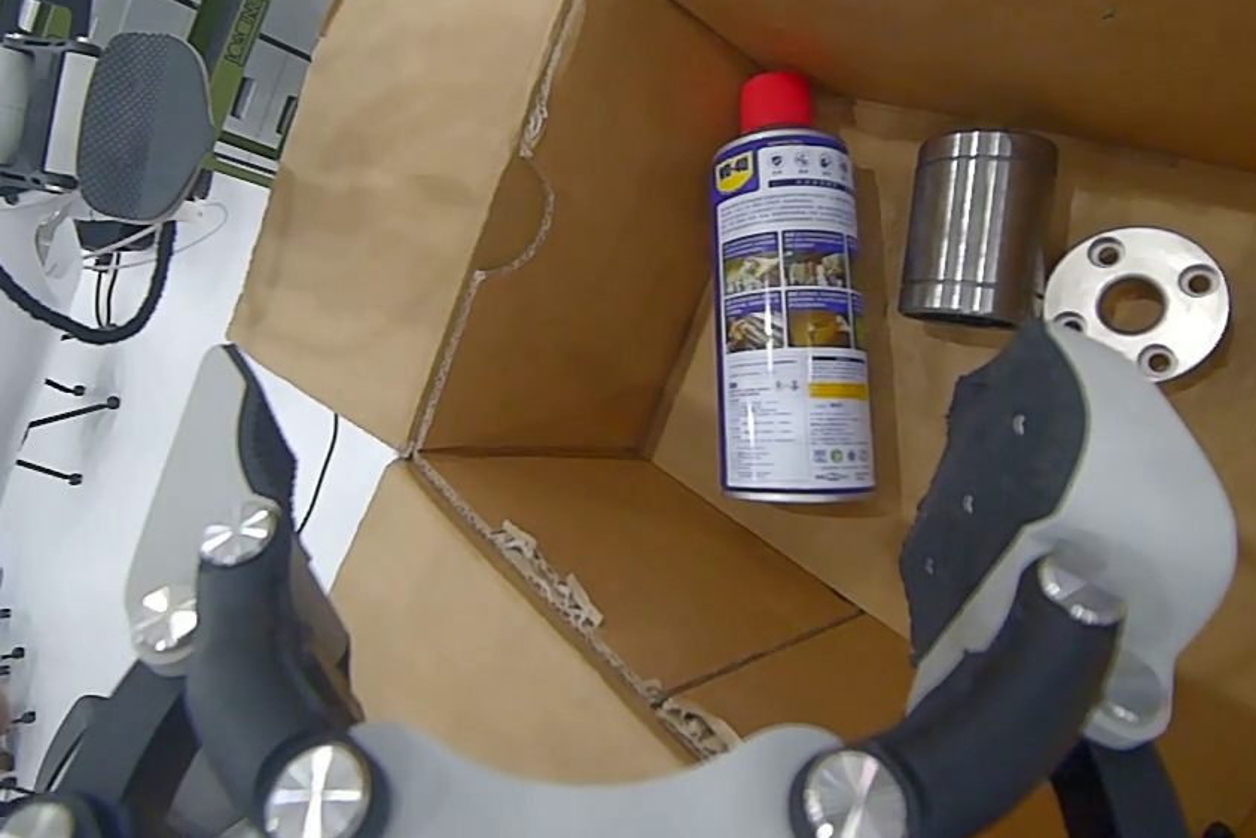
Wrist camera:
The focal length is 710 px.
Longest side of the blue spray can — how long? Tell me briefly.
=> Approximately 0.19 m.
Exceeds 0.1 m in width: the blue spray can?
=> no
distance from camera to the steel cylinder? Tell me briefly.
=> Estimated at 0.26 m.
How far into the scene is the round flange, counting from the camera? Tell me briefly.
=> About 0.26 m.
